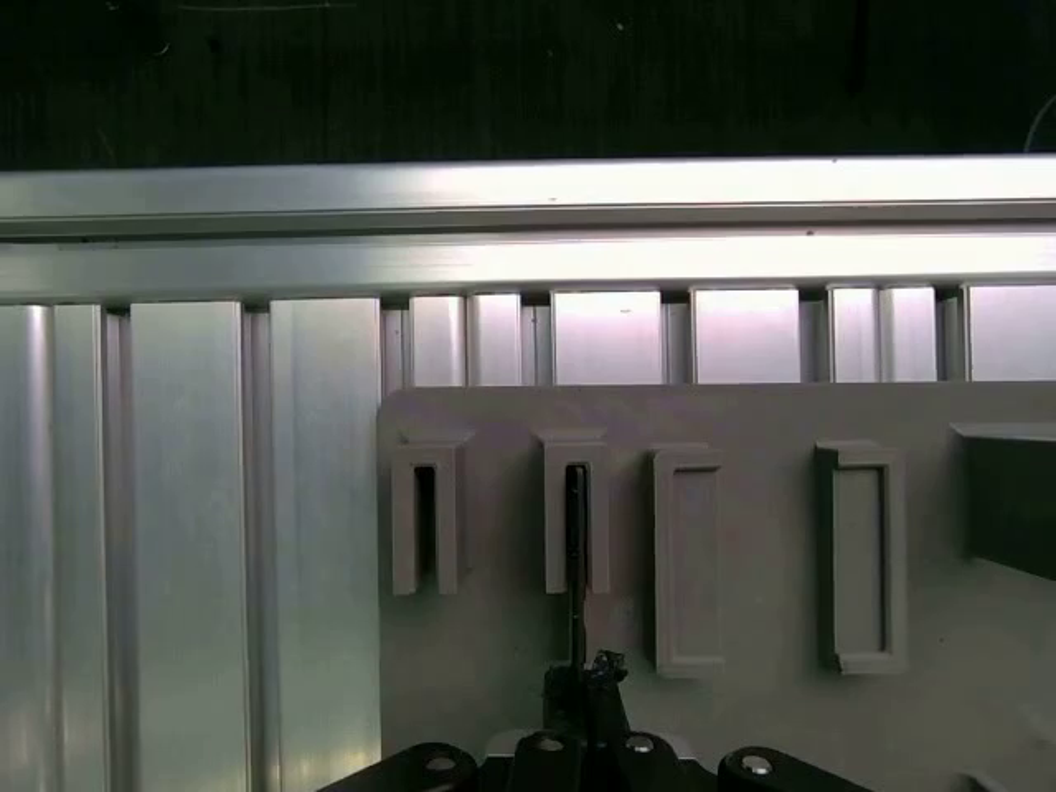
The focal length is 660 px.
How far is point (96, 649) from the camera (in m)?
0.181
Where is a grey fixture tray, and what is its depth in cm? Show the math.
Location: (797, 594)
Opposite edges: (716, 386), (716, 759)
Size in the image = 759 - 386 = 373 px
True size ≈ 10.3 cm
Depth = focal length * true size / size in the image = 660 * 10.3 / 373 = 18.2 cm
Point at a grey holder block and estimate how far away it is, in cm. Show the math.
Location: (860, 474)
Opposite edges: (860, 441), (866, 673)
Size in the image = sqrt((866 - 860)^2 + (673 - 441)^2) = 232 px
True size ≈ 6.0 cm
Depth = focal length * true size / size in the image = 660 * 6.0 / 232 = 17.1 cm
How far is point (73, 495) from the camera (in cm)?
18.0
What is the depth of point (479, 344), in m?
0.183
